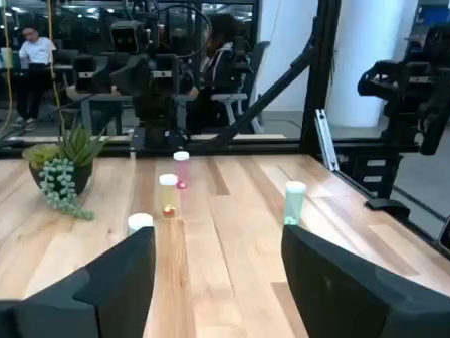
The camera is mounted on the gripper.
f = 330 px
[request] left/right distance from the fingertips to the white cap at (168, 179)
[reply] Left 46 millimeters.
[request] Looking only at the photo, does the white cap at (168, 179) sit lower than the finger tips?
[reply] No.
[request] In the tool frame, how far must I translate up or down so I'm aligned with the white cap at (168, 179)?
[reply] Down 99 millimeters.
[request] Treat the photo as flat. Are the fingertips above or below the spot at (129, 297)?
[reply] Above.
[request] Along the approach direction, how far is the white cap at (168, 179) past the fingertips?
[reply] 349 millimeters.
